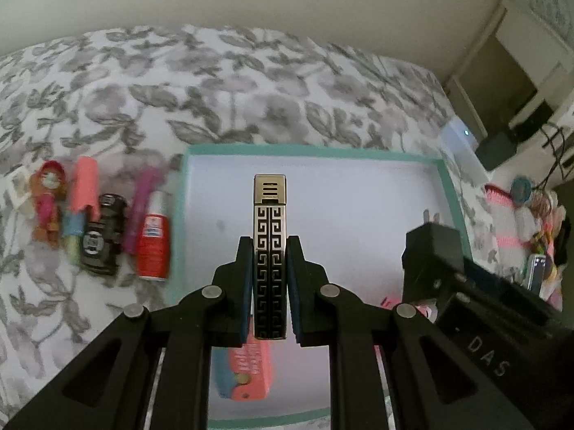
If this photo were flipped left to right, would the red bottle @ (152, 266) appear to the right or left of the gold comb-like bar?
Right.
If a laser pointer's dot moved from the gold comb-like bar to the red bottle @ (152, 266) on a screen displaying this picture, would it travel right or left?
Left.
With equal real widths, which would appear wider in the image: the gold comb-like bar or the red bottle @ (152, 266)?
The gold comb-like bar.
